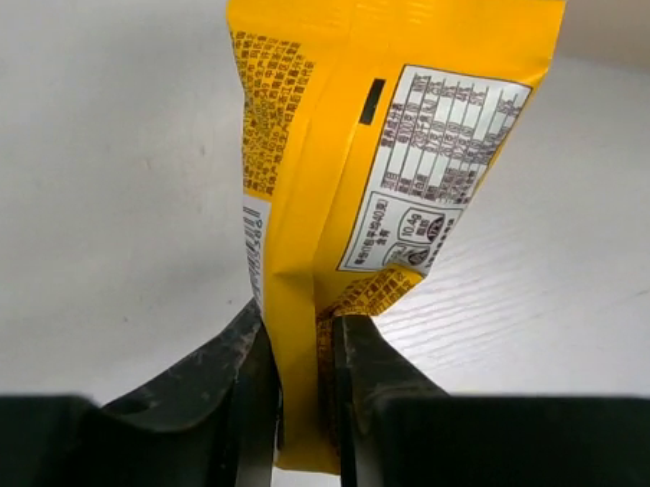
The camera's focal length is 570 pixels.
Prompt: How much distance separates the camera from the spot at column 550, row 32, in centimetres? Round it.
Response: 10

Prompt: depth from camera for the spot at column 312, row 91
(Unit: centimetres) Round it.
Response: 11

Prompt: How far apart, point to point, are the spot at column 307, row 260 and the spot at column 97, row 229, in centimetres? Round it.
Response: 16

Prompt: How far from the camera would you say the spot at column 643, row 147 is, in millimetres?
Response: 286

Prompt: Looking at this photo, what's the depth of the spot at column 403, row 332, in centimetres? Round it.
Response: 27

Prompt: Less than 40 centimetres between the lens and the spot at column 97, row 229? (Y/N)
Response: Y

